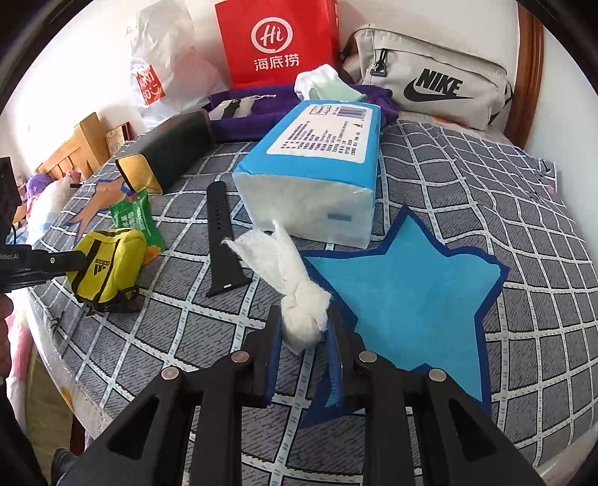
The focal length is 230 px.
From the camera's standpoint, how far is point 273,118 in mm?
246

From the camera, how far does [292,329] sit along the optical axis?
0.108 metres

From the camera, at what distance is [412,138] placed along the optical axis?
0.256m

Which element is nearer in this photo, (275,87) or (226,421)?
(226,421)

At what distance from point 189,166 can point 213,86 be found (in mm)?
298

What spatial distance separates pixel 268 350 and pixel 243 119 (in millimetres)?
280

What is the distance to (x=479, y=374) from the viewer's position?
9.1cm

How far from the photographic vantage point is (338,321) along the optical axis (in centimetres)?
10.2

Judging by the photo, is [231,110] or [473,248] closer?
[473,248]

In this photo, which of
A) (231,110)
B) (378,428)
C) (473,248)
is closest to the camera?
(378,428)

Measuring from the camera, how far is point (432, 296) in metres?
0.124

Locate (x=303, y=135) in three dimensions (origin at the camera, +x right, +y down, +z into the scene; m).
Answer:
(0.000, -0.086, 0.151)

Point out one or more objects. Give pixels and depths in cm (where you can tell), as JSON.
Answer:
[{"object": "knotted white tissue wad", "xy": [299, 299], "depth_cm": 11.5}, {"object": "red paper bag", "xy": [277, 41]}, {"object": "black watch strap", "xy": [221, 239], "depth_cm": 17.0}]

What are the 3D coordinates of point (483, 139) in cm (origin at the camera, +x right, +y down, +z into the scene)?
(32.4, -20.7, 28.1)

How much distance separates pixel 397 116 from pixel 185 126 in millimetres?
271

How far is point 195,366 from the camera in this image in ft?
0.379

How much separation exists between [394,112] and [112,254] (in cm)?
33.4

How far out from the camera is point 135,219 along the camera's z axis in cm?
19.6
